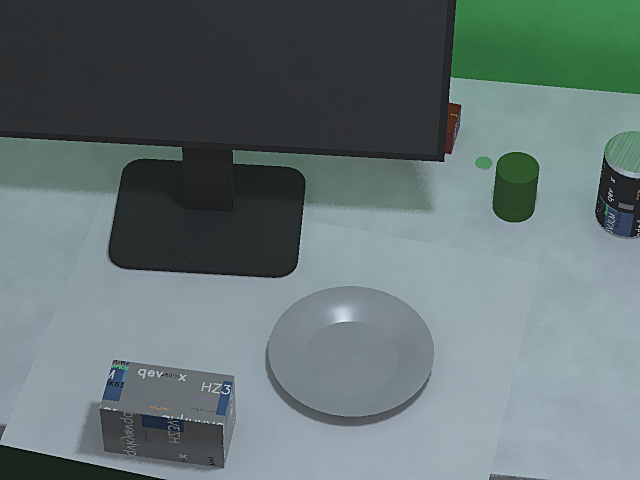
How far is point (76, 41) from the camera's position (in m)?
2.332

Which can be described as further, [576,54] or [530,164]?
[576,54]

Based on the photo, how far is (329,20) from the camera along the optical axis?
2283mm

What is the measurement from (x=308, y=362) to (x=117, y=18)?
434mm

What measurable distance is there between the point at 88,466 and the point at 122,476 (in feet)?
0.174

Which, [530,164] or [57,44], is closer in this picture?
[57,44]

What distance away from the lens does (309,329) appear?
2425mm

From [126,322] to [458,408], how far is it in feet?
1.274

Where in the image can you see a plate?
(351, 351)

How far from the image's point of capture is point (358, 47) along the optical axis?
2310 mm

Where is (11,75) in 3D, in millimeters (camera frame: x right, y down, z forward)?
(-339, -181, 2378)

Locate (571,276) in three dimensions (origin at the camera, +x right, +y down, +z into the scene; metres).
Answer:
(0.290, 0.042, 2.490)

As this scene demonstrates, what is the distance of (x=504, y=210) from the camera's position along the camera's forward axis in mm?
2533

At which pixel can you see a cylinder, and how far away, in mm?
(515, 187), 2498 mm

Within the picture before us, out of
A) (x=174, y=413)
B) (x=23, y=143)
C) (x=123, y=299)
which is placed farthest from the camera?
(x=23, y=143)

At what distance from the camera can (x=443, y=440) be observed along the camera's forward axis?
91.92 inches

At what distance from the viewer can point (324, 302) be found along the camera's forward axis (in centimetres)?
244.2

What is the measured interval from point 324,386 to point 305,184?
299 millimetres

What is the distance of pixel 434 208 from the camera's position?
100.69 inches
